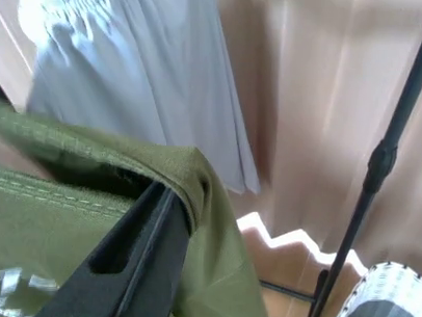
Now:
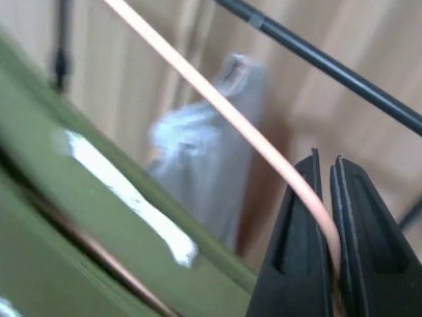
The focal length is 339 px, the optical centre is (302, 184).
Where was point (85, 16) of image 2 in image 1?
out of view
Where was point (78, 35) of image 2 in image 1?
out of view
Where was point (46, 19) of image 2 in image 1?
out of view
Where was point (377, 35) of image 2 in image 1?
out of view
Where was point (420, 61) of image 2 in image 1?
out of view
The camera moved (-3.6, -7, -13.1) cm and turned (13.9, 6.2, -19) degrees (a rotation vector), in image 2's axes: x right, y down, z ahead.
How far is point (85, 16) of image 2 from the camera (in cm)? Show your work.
In image 1: out of view, so can't triangulate
Depth by eye ≈ 74.2 cm
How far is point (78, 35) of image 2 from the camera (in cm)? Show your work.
In image 1: out of view, so can't triangulate
Depth by eye ≈ 78.4 cm
